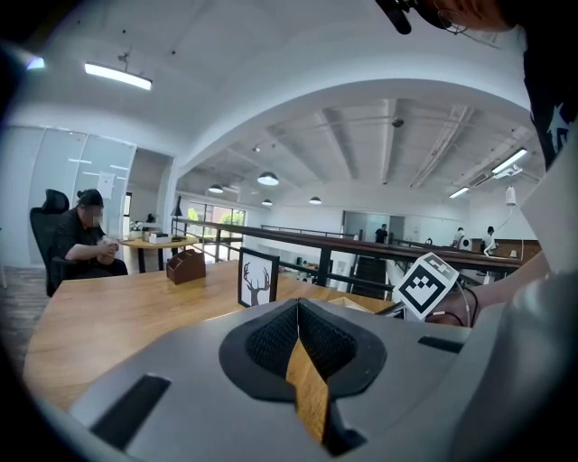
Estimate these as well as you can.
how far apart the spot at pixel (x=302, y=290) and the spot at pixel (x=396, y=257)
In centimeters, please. 51.4 centimeters
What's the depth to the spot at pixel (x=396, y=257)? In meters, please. 0.613 meters
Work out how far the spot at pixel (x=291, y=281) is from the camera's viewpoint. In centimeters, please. 69.2 centimeters
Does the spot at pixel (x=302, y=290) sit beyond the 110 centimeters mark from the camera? No
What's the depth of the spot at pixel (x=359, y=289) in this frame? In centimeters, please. 430.3 centimeters
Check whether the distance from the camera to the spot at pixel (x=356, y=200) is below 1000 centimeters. Yes
